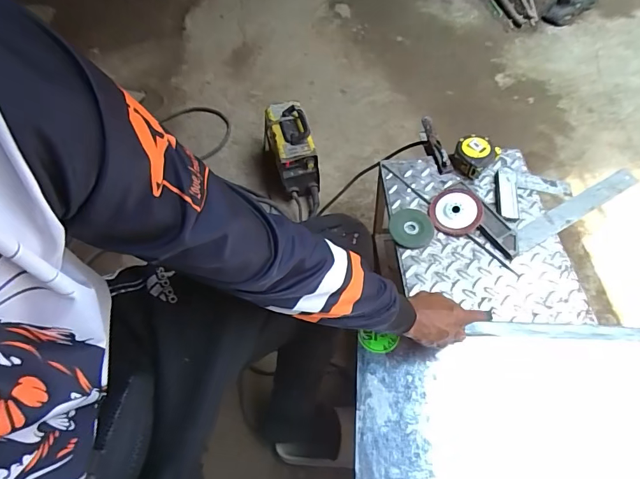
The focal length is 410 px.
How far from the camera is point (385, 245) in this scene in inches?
45.22

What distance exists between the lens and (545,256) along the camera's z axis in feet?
2.42

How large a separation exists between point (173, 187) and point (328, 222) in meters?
0.29

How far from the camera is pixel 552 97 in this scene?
4.520 feet

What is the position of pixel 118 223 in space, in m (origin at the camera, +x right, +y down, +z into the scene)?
(-0.131, -0.010, 0.264)

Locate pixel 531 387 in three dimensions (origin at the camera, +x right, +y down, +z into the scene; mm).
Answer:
(447, 314, 862)

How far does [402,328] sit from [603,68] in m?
1.45

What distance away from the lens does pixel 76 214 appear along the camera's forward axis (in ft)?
0.81

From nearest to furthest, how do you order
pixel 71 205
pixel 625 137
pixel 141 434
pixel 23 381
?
pixel 71 205, pixel 23 381, pixel 141 434, pixel 625 137

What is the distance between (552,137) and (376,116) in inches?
22.22

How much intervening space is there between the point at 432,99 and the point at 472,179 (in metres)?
0.66

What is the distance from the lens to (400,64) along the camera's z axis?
1.47 metres

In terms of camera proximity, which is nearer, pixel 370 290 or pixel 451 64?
pixel 370 290

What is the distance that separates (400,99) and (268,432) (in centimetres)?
112.0

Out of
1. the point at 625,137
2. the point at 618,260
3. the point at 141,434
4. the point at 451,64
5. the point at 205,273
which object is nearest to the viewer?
the point at 205,273

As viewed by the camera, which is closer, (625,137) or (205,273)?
(205,273)

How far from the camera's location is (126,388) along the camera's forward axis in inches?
16.05

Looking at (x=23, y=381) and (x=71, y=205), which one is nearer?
(x=71, y=205)

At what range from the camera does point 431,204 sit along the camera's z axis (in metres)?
0.80

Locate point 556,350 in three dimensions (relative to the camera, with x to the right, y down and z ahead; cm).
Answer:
(50.9, 23.8, 87.6)

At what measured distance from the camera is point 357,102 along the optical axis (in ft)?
4.64

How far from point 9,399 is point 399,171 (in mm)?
748

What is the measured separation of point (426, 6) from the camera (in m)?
1.62
